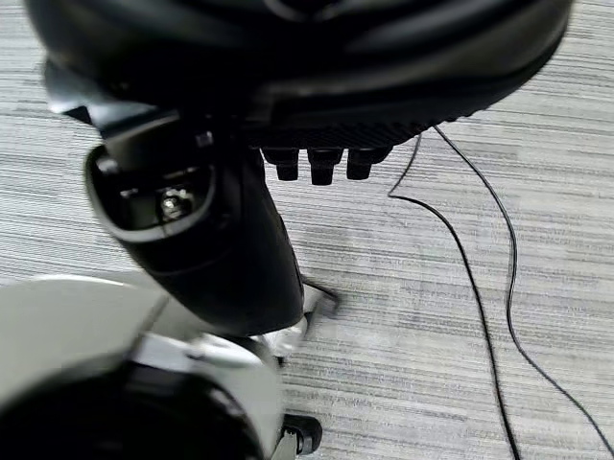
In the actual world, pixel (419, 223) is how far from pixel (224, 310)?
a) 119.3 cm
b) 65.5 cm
b

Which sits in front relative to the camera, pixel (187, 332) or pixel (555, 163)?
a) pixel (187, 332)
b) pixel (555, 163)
a

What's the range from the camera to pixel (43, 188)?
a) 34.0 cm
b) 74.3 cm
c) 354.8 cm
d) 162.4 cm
b

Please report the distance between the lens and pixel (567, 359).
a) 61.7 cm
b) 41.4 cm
a

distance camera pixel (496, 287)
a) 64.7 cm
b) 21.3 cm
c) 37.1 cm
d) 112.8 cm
a

